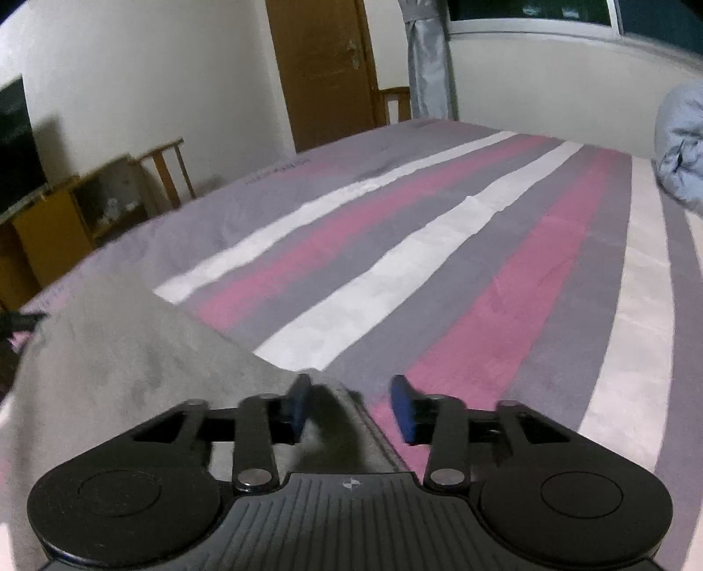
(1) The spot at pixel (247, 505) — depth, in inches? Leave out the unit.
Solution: 1.9
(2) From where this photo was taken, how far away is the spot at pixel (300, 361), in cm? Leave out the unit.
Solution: 20.6
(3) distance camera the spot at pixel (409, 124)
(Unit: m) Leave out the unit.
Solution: 0.932
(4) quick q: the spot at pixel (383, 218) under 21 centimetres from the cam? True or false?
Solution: False
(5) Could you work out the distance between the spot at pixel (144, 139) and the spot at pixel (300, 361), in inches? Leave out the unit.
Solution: 80.6
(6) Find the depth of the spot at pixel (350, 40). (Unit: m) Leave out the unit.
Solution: 1.347
